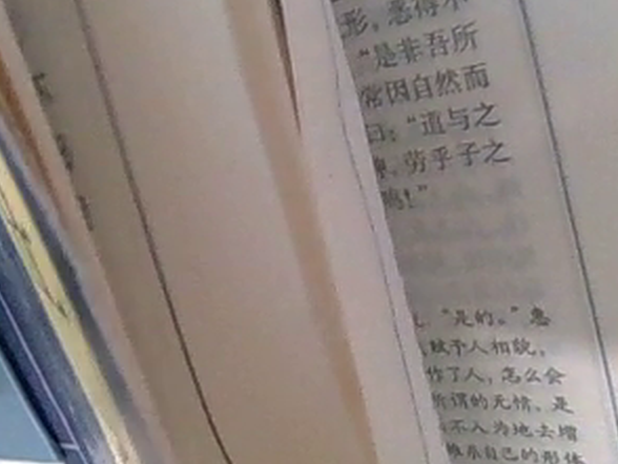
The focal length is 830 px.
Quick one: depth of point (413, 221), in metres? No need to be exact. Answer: Around 0.12m
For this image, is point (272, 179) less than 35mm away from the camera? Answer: No
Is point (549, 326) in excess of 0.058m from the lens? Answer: Yes
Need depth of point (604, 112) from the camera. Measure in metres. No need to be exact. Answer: Around 0.10m
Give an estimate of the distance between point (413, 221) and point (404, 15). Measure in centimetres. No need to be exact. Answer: Around 3cm
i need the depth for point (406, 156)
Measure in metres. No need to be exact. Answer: Around 0.12m
